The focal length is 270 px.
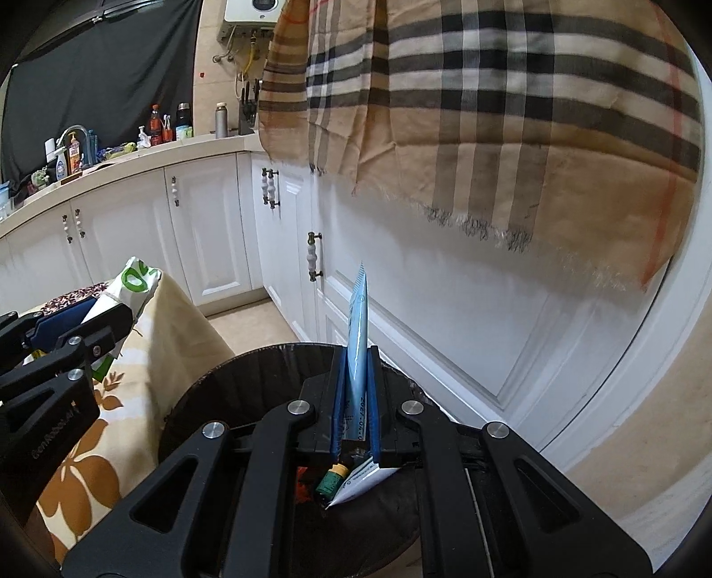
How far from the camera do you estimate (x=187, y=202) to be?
0.876 m

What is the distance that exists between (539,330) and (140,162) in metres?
1.162

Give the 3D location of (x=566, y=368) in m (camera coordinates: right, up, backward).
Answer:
(0.213, -0.083, -0.209)

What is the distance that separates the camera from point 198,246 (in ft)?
3.245

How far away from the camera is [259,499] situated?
0.043 meters

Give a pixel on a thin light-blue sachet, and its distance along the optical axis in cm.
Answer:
[358,337], 12.0 cm

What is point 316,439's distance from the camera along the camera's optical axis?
69 millimetres

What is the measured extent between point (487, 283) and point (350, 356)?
219 mm

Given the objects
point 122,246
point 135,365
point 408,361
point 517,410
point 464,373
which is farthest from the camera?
point 122,246

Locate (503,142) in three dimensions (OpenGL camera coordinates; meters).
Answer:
(0.113, 0.113, -0.170)

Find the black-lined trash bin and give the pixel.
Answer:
[200,400]

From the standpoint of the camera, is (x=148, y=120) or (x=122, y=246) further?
(x=148, y=120)

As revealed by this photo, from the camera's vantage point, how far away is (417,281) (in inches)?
14.65

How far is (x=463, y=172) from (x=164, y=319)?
1.142 feet

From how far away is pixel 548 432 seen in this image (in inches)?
9.19

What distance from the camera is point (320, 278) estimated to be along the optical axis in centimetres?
64.1

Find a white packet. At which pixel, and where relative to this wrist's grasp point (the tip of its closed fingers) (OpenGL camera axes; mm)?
(362,482), offset (5, -171, -108)

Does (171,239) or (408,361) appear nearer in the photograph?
(408,361)

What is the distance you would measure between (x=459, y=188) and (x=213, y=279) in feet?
3.762

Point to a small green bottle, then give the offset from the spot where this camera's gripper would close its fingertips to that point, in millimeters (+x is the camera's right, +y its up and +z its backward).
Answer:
(329, 482), offset (-33, -190, -128)

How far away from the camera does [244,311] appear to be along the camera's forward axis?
1.229 m
